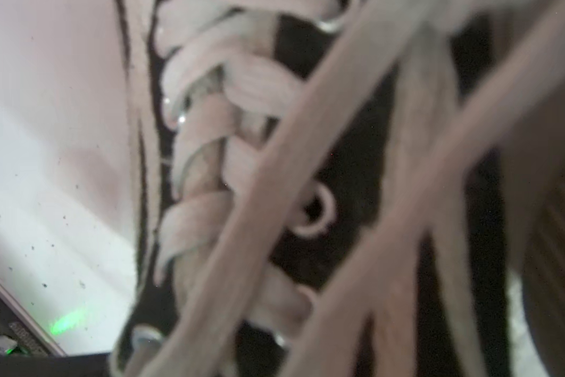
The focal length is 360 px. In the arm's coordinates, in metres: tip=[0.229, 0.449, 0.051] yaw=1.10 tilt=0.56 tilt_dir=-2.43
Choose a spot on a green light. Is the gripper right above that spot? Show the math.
Green light: pixel (71, 318)
Going straight down, the gripper lands at: (317, 278)
Error right in the image ≈ -0.168 m
Error up in the image ≈ -0.086 m
Image right, in the arm's axes = (cos(yaw), sin(yaw)) = (cos(1.10), sin(1.10)) = (0.454, 0.891)
Image up, in the arm's axes = (-sin(yaw), cos(yaw)) = (-0.891, 0.454)
Move = error right × image right + error up × image up = -0.168 × (0.454, 0.891) + (-0.086) × (-0.891, 0.454) = (0.000, -0.189) m
Goal = tip + move = (0.229, 0.449) + (0.000, -0.189) = (0.229, 0.260) m
Length of the move = √(0.000² + (-0.189)²) = 0.189 m
Lined up (within 0.02 m)? 0.189 ≥ 0.02, so no
